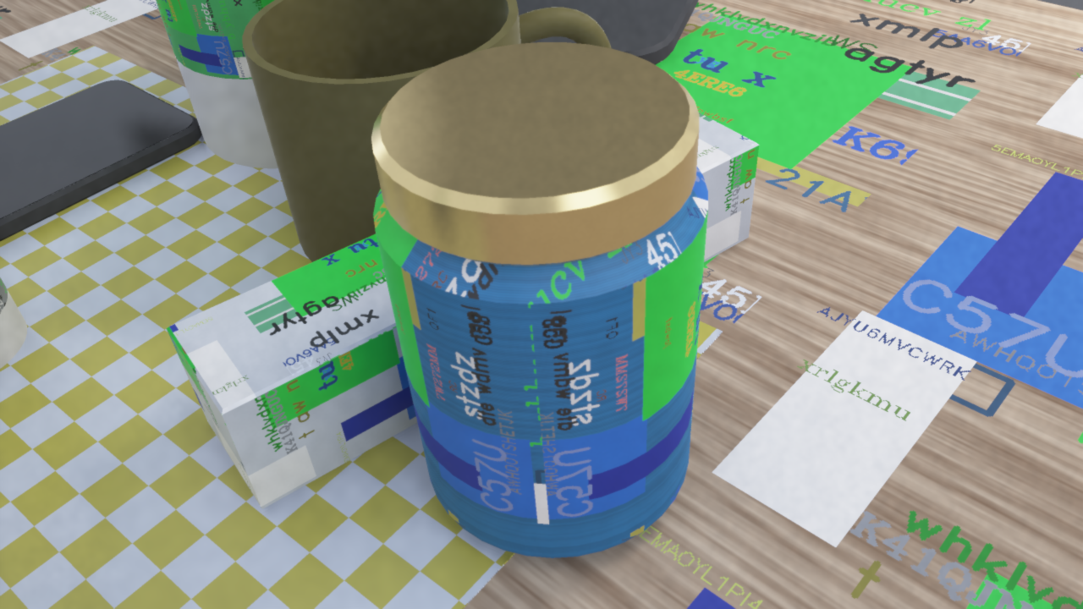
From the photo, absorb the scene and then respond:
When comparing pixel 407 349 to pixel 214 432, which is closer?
pixel 407 349

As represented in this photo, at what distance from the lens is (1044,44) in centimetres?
41.6

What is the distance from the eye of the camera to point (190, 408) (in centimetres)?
27.2

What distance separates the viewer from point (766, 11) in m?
0.459

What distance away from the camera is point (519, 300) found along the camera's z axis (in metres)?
0.166

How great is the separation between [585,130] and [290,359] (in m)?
0.103

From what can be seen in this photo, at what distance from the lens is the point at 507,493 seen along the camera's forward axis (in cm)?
20.6

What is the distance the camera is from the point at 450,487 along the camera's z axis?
219 mm

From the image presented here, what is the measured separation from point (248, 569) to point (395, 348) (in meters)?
0.066

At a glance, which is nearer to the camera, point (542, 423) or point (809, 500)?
point (542, 423)

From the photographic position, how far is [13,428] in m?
0.270

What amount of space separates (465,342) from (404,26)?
19.8 centimetres

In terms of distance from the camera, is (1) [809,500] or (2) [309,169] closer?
(1) [809,500]

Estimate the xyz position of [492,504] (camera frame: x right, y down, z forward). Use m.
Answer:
(-0.011, 0.046, 0.211)

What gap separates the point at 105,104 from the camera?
1.330 ft

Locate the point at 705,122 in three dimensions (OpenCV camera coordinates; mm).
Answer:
(55, -61, 305)

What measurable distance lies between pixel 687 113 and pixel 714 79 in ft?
0.812
